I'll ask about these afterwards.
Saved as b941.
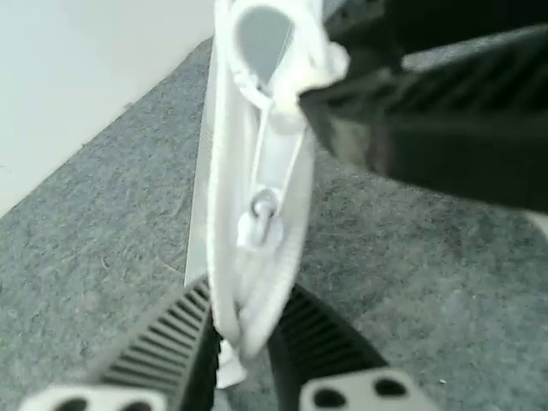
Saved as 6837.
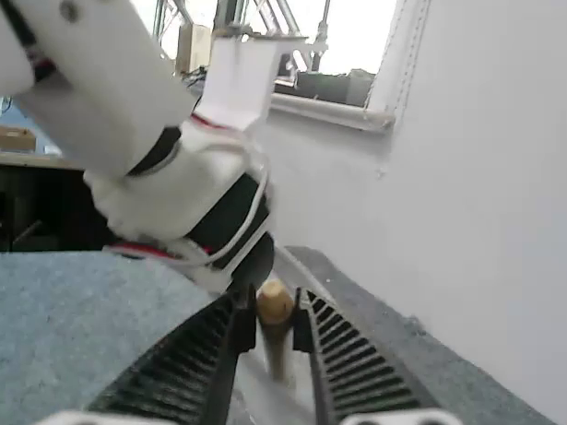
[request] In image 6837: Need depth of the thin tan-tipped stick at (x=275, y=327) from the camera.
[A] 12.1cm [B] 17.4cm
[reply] [A] 12.1cm
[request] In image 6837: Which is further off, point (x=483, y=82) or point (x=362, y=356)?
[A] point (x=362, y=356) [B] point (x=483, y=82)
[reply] [B] point (x=483, y=82)
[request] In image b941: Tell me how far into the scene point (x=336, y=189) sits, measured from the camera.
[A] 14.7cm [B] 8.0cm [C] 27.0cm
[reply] [C] 27.0cm
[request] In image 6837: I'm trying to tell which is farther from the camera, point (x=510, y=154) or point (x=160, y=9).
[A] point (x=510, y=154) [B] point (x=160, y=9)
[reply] [B] point (x=160, y=9)
